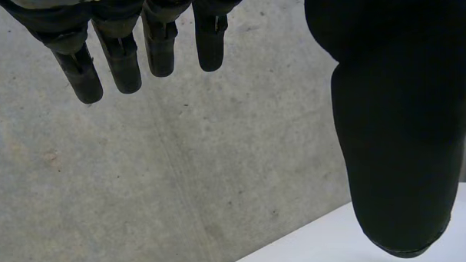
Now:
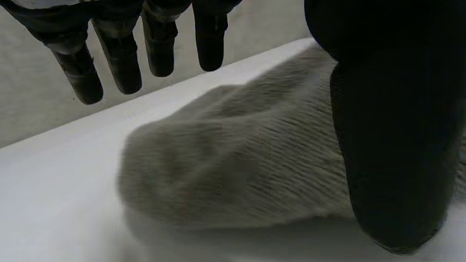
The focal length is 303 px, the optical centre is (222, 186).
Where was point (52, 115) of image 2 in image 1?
out of view
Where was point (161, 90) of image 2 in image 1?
[267, 247]
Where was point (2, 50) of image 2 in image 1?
[152, 234]
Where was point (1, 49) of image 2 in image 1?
[151, 233]
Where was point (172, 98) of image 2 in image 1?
[279, 259]
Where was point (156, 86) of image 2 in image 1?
[262, 243]
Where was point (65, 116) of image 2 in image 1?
out of view
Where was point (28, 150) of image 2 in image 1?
out of view
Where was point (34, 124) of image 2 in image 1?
out of view
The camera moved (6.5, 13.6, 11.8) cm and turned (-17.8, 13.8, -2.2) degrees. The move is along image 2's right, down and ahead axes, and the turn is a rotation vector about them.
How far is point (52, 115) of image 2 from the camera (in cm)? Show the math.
Match in image 1: out of view, so can't triangulate
Depth by eye ≈ 63.0 cm
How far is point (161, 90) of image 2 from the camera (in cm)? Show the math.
Match in image 1: (267, 247)
Lens distortion: small
Without the rotation = (267, 247) rotated by (17.8, -13.8, 2.2) degrees = (192, 152)
Parallax in y = 152 − 90 = 62 px
Pixels from centre = 152 − 186 = -34 px
Depth = (focal length × move down − pixels from centre × move ahead) ÷ parallax = (303 × 13.6 − (-34) × 11.8) ÷ 62 = (4120.8 − (-401.2)) ÷ 62 = 4522 ÷ 62 = 72.9 cm
